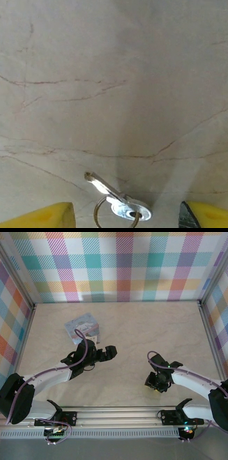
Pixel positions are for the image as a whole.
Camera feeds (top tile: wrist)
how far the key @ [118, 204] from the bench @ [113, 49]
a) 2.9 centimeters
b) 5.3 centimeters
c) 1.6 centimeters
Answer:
b
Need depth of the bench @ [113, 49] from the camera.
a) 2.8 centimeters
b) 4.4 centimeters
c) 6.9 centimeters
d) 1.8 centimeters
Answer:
c
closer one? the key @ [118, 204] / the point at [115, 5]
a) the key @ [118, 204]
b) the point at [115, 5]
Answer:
b
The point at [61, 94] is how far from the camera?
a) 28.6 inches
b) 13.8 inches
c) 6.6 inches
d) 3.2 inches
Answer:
d
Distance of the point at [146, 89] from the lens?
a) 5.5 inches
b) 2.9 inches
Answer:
b
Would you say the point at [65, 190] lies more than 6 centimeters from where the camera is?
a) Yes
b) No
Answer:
a
